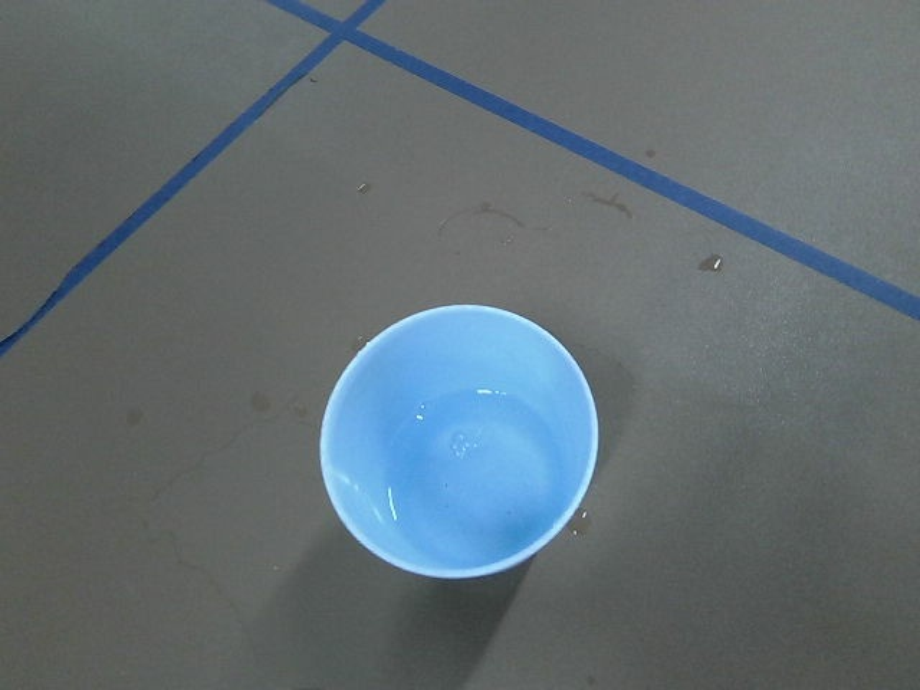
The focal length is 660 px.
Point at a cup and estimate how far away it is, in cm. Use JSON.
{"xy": [457, 439], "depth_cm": 25.3}
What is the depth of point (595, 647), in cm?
23.1
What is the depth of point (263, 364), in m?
0.29
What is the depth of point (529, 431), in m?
0.25
